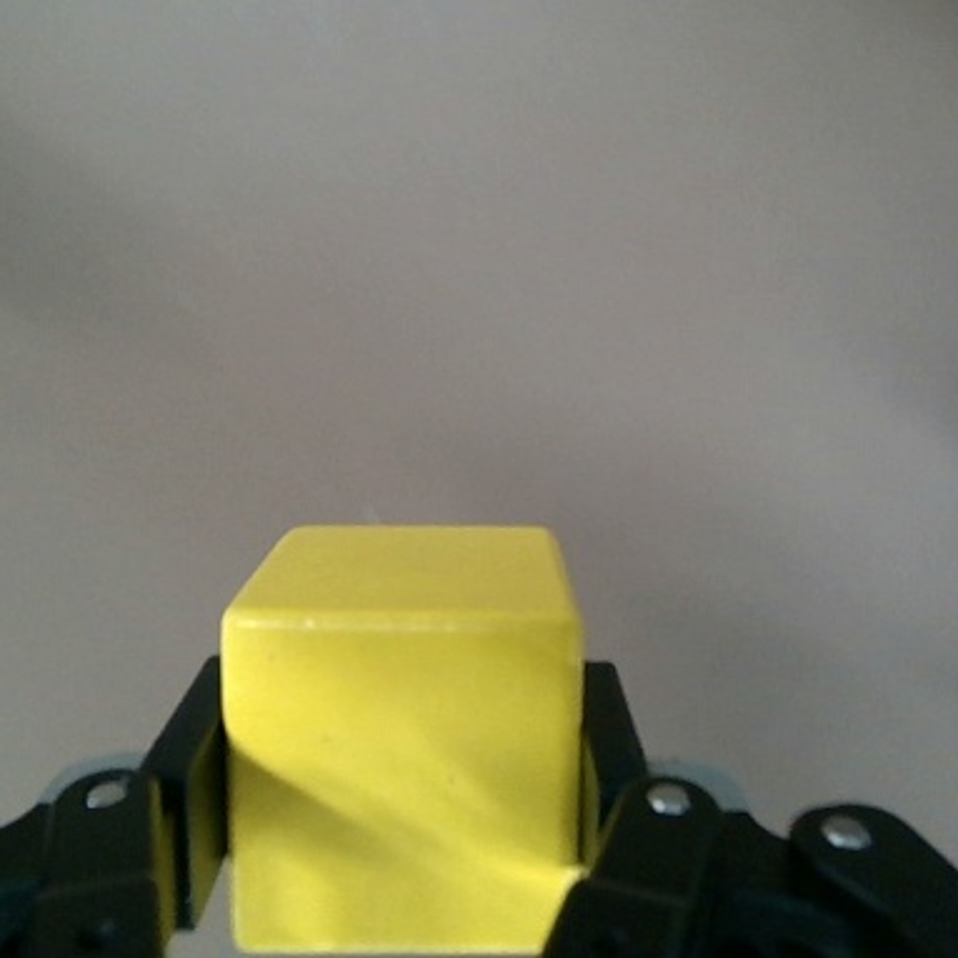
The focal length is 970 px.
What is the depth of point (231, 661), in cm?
13.6
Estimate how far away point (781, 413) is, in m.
0.44
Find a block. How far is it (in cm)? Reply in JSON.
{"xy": [401, 659], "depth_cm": 13.5}
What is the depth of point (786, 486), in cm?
45.0
